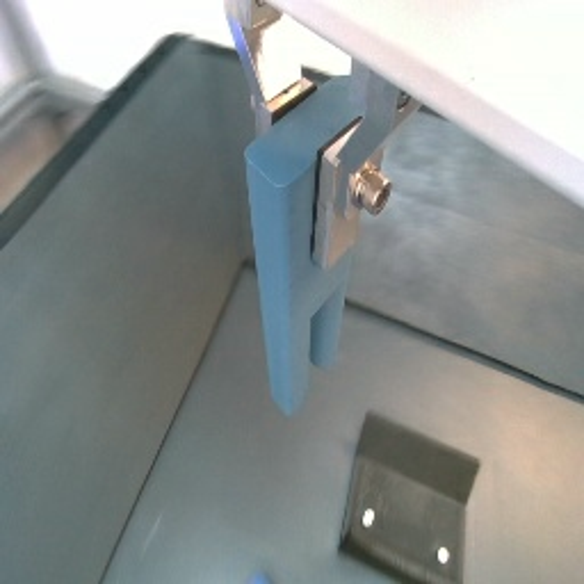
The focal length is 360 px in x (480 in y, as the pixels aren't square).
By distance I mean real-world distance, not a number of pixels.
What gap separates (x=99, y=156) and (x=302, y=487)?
0.348 metres

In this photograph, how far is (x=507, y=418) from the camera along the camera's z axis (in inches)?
16.73

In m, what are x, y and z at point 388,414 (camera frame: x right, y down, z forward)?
(0.124, 0.107, 0.426)

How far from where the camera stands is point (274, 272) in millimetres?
151

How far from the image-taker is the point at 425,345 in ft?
1.537

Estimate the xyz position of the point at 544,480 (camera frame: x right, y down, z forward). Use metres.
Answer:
(0.288, 0.155, 0.393)

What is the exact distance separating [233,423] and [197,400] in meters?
0.050

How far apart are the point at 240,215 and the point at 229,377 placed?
0.176 meters

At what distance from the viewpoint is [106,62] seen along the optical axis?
705 millimetres

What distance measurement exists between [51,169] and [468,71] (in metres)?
0.403

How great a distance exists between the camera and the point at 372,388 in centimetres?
43.9

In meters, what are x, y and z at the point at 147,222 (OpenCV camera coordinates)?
(-0.160, -0.063, 0.414)

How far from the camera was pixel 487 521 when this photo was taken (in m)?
0.374

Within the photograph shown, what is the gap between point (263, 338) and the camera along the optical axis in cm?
46.9

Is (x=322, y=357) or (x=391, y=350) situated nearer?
(x=322, y=357)

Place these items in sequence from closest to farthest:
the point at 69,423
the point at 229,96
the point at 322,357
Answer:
the point at 322,357 < the point at 69,423 < the point at 229,96

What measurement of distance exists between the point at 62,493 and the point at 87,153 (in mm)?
255

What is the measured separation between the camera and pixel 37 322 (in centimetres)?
32.5

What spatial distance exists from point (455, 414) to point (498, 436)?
0.050 metres

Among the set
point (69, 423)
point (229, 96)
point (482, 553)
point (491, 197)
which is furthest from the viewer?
point (229, 96)

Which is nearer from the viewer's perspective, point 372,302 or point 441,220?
point 441,220

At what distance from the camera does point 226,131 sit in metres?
0.504
